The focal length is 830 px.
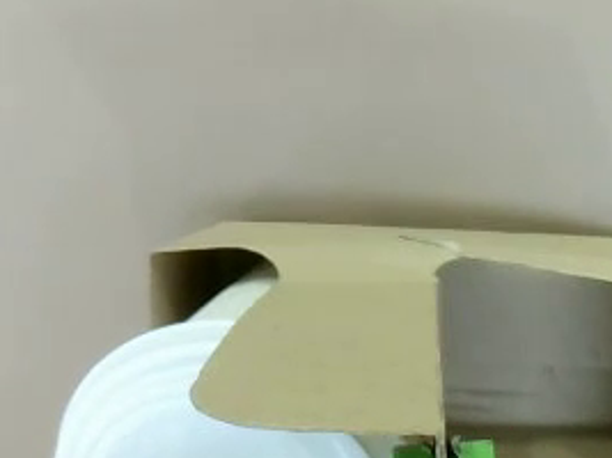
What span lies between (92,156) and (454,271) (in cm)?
16.8

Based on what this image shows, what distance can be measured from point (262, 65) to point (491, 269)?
0.430 feet

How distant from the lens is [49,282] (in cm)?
37.3

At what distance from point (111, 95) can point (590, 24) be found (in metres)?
0.210

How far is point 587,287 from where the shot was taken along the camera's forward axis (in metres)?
0.344

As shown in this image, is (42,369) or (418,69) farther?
(42,369)

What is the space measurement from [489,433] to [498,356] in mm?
36

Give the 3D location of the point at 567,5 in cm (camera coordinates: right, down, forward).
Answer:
(10.9, -9.7, 33.4)

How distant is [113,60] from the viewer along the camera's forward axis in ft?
1.182

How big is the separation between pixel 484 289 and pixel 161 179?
0.486 feet

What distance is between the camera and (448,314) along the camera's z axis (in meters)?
0.352

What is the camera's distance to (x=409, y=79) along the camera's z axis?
1.131ft

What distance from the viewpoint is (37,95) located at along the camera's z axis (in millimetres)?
366

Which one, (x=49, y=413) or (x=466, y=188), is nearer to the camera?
(x=466, y=188)

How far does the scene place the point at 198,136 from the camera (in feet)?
1.175

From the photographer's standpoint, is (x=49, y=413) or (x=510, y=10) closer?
(x=510, y=10)

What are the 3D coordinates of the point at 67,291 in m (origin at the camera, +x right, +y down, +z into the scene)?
(-0.110, 0.028, 0.372)

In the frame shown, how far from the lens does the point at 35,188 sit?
0.370 meters

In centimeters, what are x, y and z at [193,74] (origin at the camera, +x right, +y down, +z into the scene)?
(-4.9, -6.7, 35.6)

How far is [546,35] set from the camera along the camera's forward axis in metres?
0.336

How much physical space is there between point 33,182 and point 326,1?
0.154 metres
